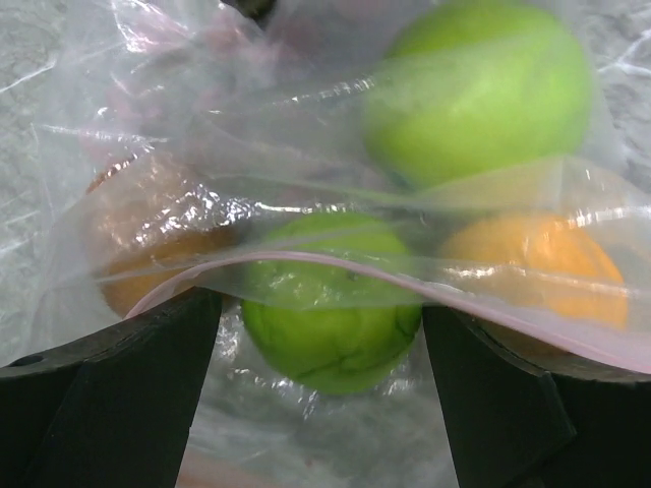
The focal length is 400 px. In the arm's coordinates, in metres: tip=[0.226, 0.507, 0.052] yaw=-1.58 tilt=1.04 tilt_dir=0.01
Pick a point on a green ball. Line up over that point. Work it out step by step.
Green ball: pixel (336, 350)
Where the gripper would land: (319, 291)
Offset right in the picture ≈ 0.007 m
Offset up in the picture ≈ -0.020 m
Picture right, in the arm's axes = (cos(yaw), sin(yaw)) = (cos(-1.58), sin(-1.58)) = (-0.009, -1.000)
Picture up, in the arm's axes = (-sin(yaw), cos(yaw)) = (1.000, -0.009)
Move = offset right * picture right + offset up * picture up = 0.007 * (-0.009, -1.000) + (-0.020) * (1.000, -0.009) = (-0.020, -0.007) m
Goal = tip + move = (0.226, 0.507) + (-0.020, -0.007) = (0.206, 0.500) m
Distance to move = sqrt((-0.020)^2 + (-0.007)^2) = 0.021 m
Lined up before moving (within 0.02 m)? 0.021 >= 0.02, so no
